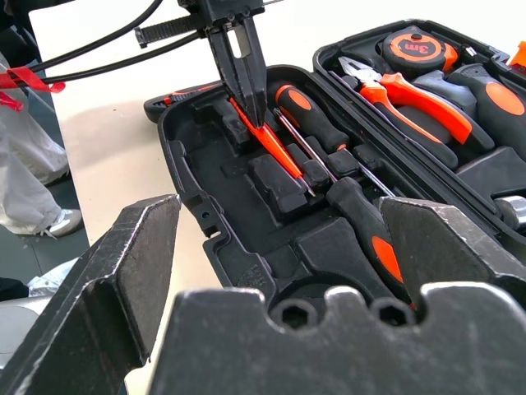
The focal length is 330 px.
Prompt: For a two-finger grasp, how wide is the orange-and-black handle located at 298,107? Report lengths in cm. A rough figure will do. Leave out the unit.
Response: 2

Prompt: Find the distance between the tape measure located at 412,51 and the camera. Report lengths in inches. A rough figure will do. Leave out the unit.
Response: 11

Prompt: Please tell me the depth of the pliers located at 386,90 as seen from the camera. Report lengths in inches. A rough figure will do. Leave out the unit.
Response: 10

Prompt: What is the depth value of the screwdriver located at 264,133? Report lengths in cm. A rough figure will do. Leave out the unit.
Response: 24

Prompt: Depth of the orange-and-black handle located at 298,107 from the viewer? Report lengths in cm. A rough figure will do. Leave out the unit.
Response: 25

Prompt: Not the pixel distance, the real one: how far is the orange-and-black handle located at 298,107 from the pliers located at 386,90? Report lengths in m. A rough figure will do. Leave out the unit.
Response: 0.07

